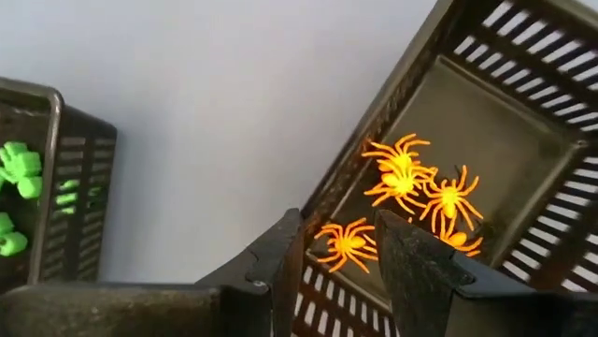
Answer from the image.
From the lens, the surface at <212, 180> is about 176mm away.
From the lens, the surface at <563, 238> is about 133mm away.
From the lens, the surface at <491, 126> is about 153mm away.
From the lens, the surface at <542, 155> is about 151mm away.
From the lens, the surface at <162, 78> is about 174mm away.
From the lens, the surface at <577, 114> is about 135mm away.
